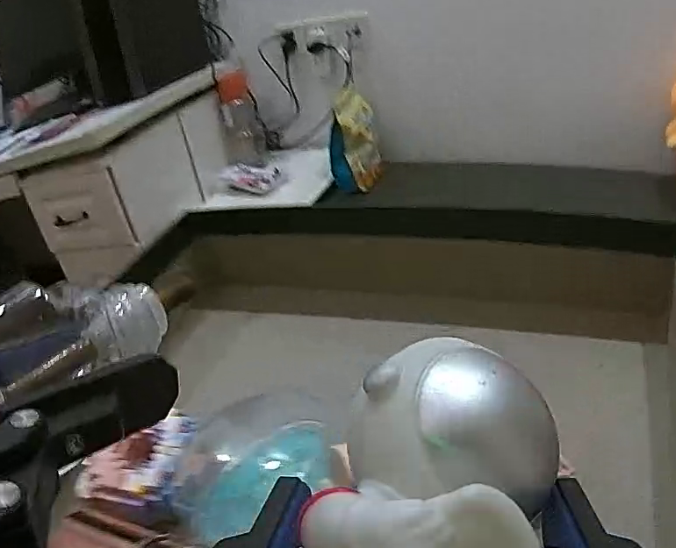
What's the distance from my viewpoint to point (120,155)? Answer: 3.3 ft.
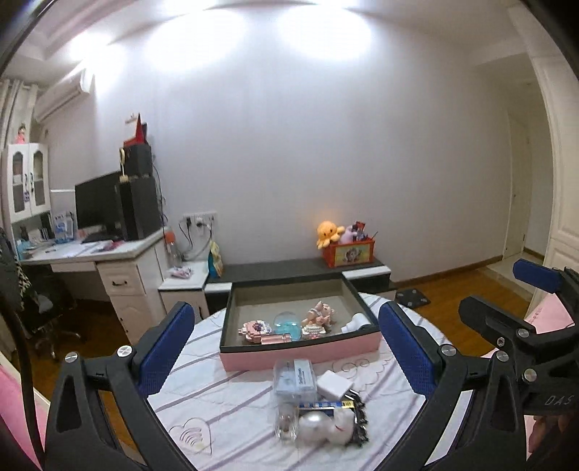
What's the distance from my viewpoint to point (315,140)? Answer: 4.6 ft.
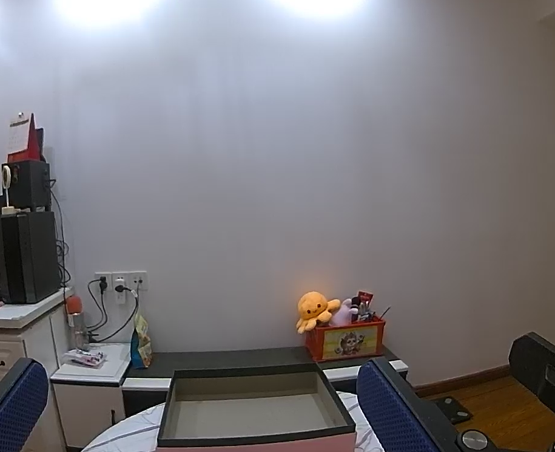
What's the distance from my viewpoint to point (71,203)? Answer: 5.0 ft.
